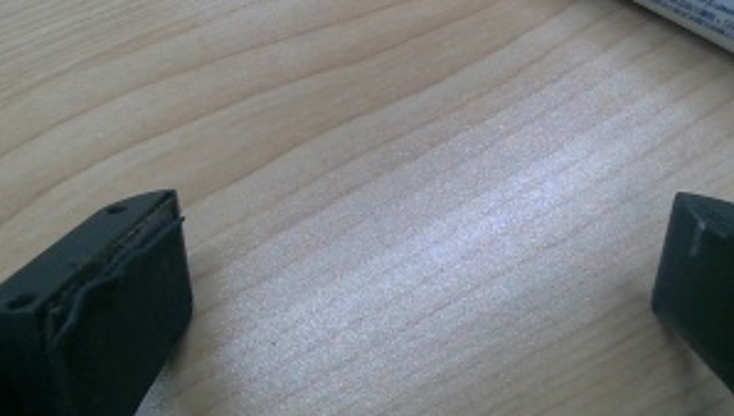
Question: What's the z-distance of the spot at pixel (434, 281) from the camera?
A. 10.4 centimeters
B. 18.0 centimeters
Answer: A. 10.4 centimeters

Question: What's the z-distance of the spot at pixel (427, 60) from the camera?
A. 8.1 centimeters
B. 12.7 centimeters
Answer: B. 12.7 centimeters

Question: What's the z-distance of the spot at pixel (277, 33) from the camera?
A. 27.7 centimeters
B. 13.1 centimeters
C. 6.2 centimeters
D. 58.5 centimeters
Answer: B. 13.1 centimeters

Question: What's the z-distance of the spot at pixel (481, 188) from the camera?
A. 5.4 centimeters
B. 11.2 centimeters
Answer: B. 11.2 centimeters

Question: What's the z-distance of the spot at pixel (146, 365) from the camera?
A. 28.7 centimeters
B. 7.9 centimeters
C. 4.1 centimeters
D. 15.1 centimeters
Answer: B. 7.9 centimeters

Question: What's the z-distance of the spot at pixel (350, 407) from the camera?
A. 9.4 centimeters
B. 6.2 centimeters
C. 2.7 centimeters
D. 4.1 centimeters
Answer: A. 9.4 centimeters

